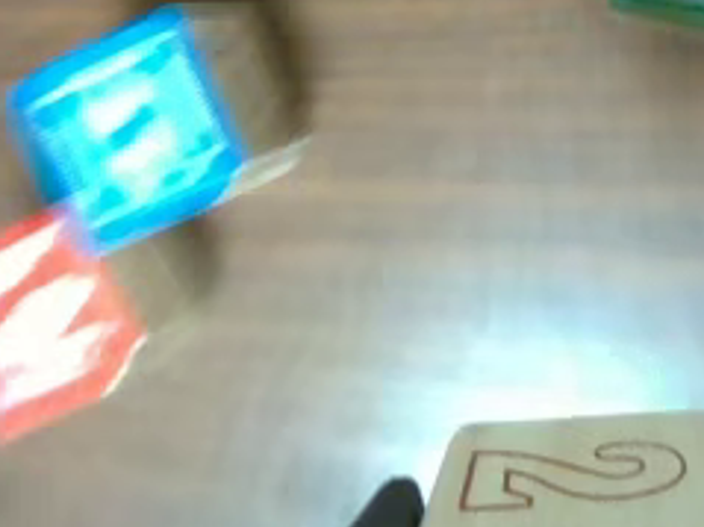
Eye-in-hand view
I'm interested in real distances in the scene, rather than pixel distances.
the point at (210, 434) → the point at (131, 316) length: 4.3 cm
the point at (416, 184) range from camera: 18.6 cm
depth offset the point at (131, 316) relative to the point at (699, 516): 10.2 cm
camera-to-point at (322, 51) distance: 18.5 cm
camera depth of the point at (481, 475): 9.4 cm
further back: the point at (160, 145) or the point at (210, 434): the point at (210, 434)
